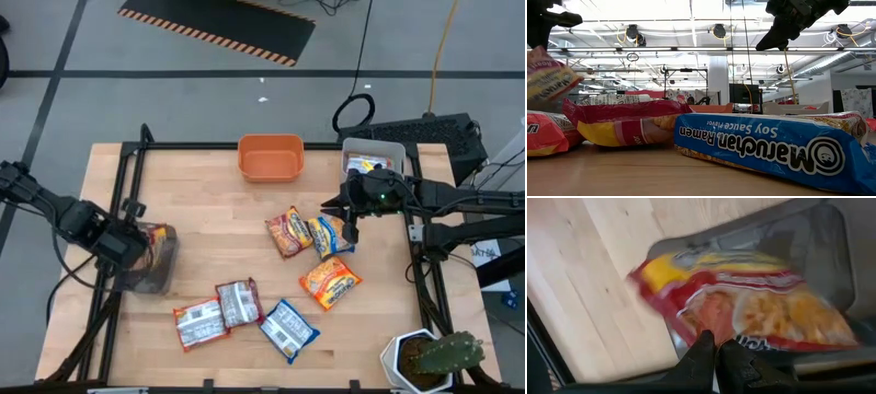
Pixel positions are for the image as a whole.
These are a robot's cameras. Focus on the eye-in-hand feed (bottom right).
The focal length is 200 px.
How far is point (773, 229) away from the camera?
22.7 cm

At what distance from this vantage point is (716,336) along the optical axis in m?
0.091

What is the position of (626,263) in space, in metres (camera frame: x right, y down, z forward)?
(-0.108, -0.046, 0.289)

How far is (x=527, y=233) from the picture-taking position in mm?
327

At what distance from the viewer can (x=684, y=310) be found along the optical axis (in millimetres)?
125

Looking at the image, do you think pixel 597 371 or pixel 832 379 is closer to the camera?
pixel 832 379

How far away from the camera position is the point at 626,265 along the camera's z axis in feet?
0.950

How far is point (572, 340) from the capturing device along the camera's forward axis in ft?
1.175

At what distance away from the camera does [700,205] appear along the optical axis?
0.795ft

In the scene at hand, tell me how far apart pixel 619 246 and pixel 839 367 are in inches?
12.64

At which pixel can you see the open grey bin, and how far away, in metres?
(847, 258), 0.214 metres

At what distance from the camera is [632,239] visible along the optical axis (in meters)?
0.277

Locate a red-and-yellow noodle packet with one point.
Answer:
(746,308)

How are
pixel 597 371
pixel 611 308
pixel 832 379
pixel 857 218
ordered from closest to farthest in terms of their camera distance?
pixel 857 218 → pixel 832 379 → pixel 611 308 → pixel 597 371

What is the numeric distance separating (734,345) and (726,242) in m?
0.184

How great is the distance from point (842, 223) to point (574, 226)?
0.344 metres

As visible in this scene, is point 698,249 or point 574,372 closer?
point 698,249

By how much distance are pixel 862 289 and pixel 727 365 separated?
0.723 feet

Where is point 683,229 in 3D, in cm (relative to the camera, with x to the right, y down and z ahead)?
(-2.3, -8.3, 25.5)
